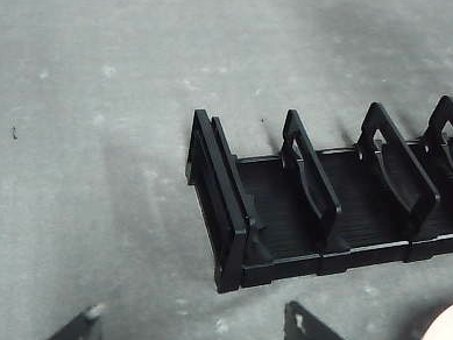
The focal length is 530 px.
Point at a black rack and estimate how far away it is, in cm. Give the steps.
Location: (303, 210)
Endpoints: (370, 108), (379, 262)
Size in the image = sqrt((379 - 370)^2 + (262 - 108)^2) = 154 px
Real size ≈ 13.1 cm
Distance = focal length * real size / size in the image = 530 * 13.1 / 154 = 45.1 cm
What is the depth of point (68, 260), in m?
0.407
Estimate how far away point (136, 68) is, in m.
0.561
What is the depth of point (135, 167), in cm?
47.3
